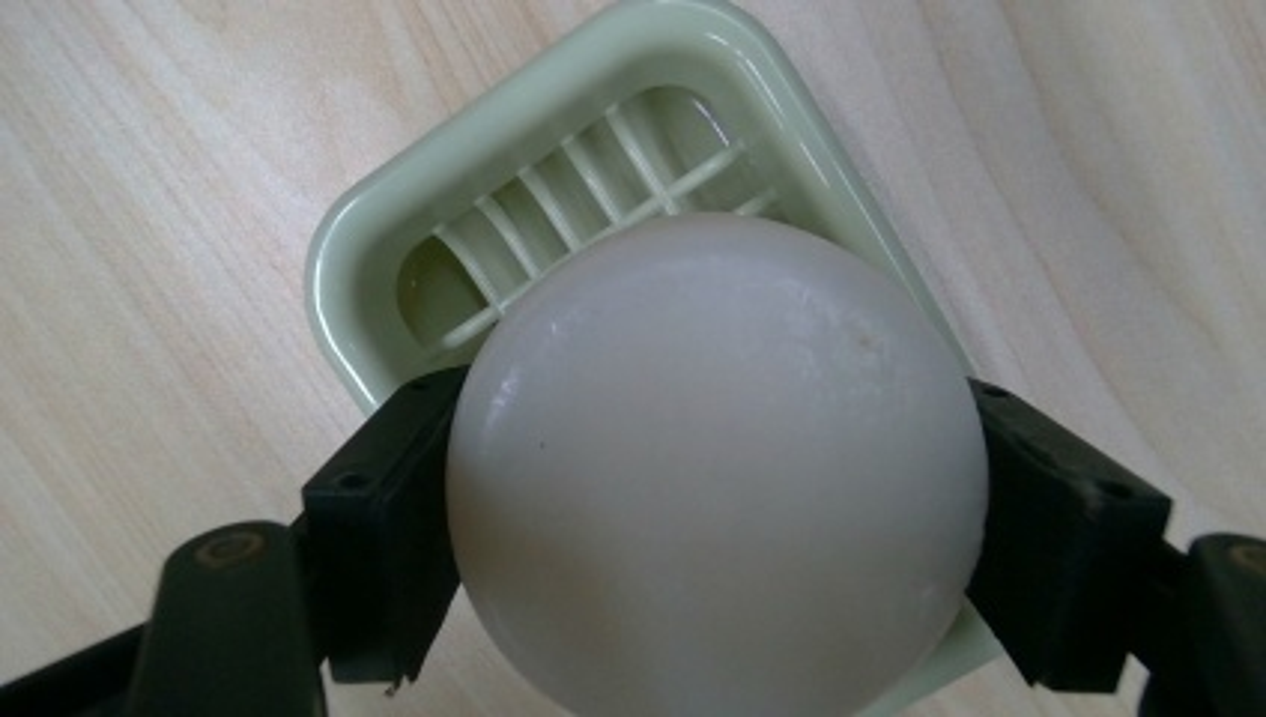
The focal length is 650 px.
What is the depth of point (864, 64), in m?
0.123
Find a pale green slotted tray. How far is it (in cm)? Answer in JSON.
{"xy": [658, 120], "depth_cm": 11.3}
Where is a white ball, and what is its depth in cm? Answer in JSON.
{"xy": [718, 449], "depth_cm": 7.1}
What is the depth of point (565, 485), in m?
0.073
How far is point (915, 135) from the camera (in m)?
0.125
